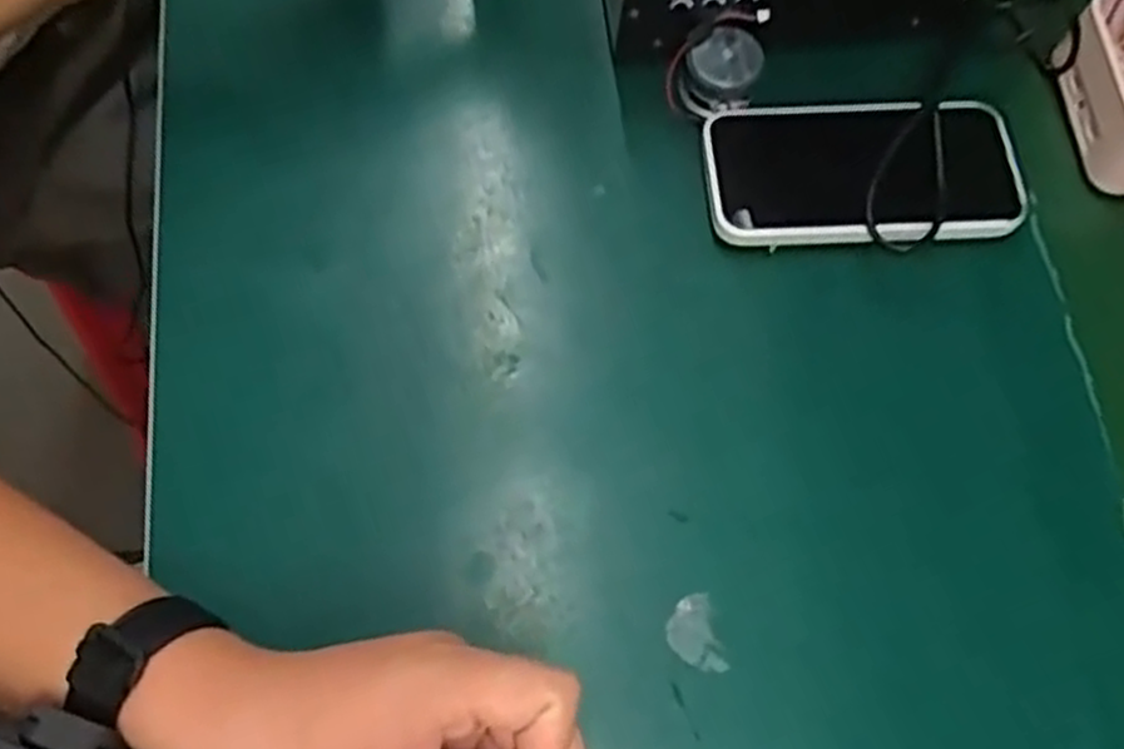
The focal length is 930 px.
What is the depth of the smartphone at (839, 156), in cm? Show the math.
Edges: (706, 180), (1019, 168)
Real span parallel to the image plane: about 15.4 cm
Span in pixels = sqrt((1019 - 706)^2 + (180 - 168)^2) = 313 px
Distance from the camera = focal length * real span / span in pixels = 930 * 15.4 / 313 = 45.8 cm
